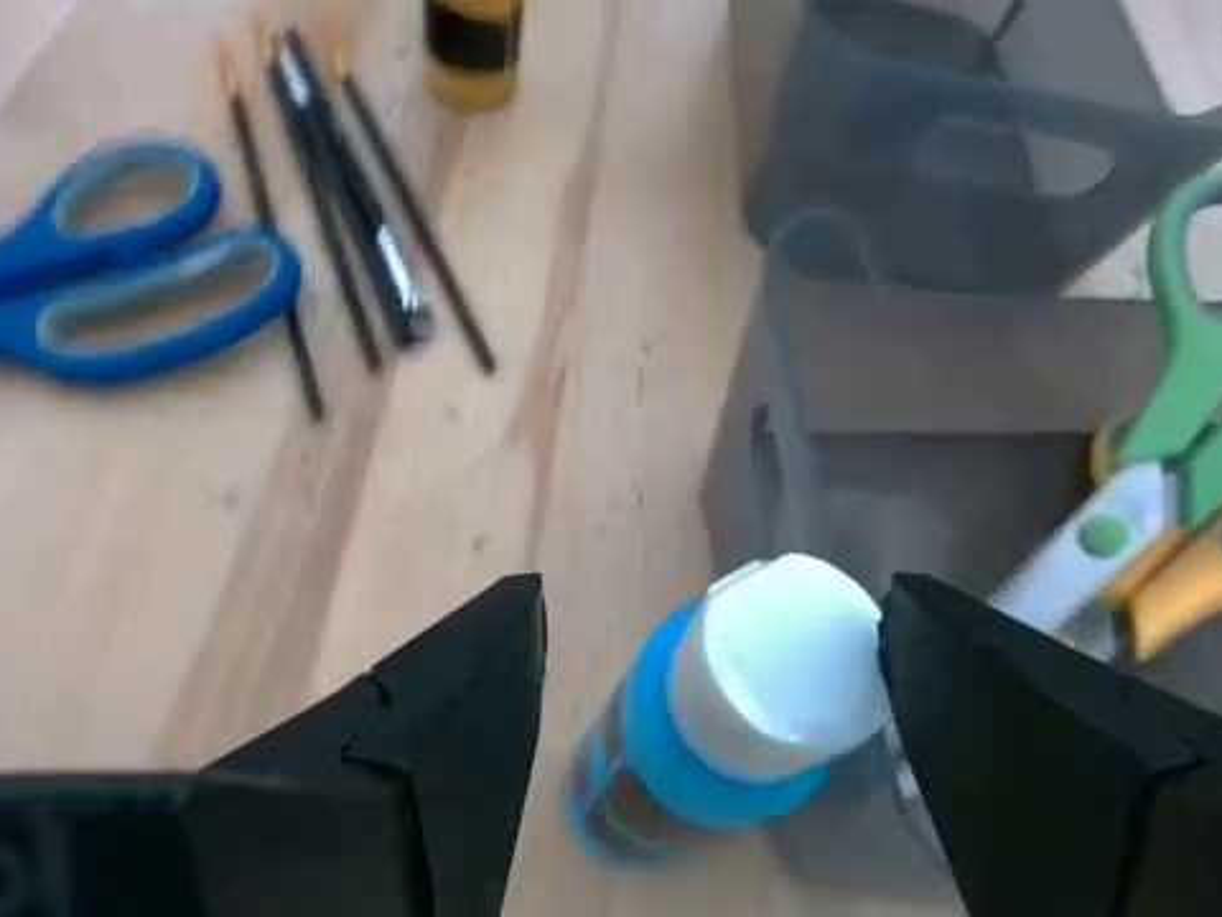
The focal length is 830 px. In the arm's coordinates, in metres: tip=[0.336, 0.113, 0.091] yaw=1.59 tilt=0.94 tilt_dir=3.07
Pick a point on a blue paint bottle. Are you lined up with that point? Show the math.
Blue paint bottle: pixel (734, 694)
Going straight down, the gripper lands at: (711, 607)
Offset right in the image ≈ 0.002 m
Offset up in the image ≈ -0.012 m
Image right, in the arm's axes = (cos(yaw), sin(yaw)) = (cos(1.59), sin(1.59)) = (-0.019, 1.000)
Image up, in the arm's axes = (-sin(yaw), cos(yaw)) = (-1.000, -0.019)
Move = offset right × image right + offset up × image up = 0.002 × (-0.019, 1.000) + (-0.012) × (-1.000, -0.019) = (0.012, 0.002) m
New position = tip + move = (0.336, 0.113) + (0.012, 0.002) = (0.348, 0.115) m
Distance to move = √(0.012² + 0.002²) = 0.012 m
Lined up (within 0.02 m)? 0.012 < 0.02, so yes
